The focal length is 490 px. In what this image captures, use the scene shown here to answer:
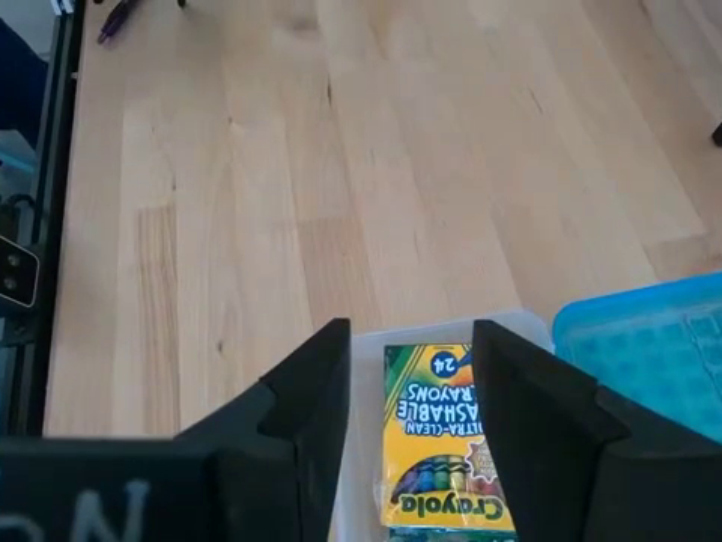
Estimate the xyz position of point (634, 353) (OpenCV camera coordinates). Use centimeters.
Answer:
(17.0, 5.1, 30.0)

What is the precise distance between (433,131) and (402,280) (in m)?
0.135

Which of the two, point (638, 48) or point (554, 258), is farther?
point (638, 48)

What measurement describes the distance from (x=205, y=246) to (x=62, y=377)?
13.3 cm

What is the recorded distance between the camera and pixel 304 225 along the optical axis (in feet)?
1.212

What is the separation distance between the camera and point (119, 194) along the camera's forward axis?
1.311 feet

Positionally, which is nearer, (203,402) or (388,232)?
(203,402)

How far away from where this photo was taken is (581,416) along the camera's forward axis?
6.6cm

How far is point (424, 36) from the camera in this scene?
0.445m

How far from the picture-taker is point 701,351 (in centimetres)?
29.2

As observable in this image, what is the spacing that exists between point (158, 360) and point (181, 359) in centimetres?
1.6

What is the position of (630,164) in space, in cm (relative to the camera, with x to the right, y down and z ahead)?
(20.4, -8.0, 36.6)

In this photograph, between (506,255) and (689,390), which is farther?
(506,255)

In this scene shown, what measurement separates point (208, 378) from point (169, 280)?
0.084 m

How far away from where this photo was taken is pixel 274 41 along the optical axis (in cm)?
46.1

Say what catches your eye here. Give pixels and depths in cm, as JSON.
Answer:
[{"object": "crayon box", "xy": [441, 453], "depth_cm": 25.6}]

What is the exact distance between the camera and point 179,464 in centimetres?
3.4

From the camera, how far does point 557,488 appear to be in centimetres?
7.0
